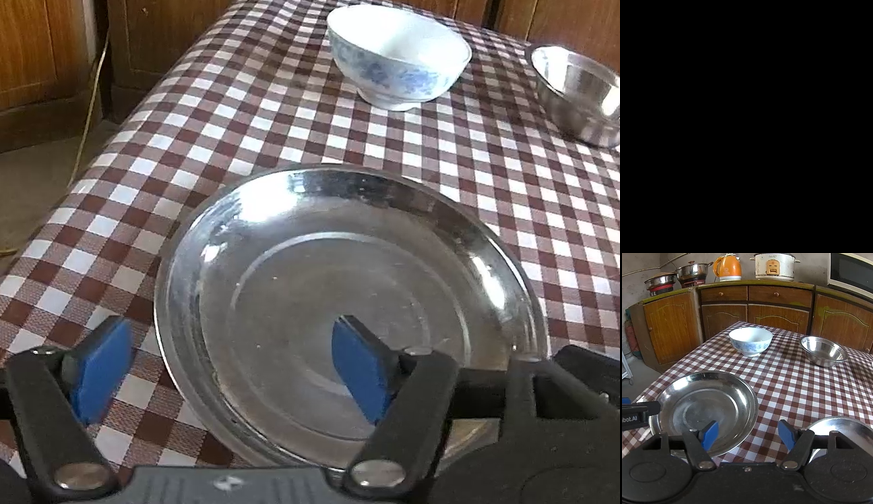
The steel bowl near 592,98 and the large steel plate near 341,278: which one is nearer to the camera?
Looks like the large steel plate.
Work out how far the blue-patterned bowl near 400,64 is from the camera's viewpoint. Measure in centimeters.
Estimated at 36.2 centimetres.
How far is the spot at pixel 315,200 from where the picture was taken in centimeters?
The camera is 31.7 centimetres from the spot at pixel 315,200.
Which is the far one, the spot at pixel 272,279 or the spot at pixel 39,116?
The spot at pixel 39,116, by depth.
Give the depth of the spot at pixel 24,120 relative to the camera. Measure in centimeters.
About 95.7 centimetres.
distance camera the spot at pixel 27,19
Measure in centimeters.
The depth is 80.7 centimetres.
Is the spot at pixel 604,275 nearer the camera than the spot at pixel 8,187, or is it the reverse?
The spot at pixel 604,275 is nearer.
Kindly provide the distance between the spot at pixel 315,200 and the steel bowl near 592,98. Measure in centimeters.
It's about 39.2 centimetres.
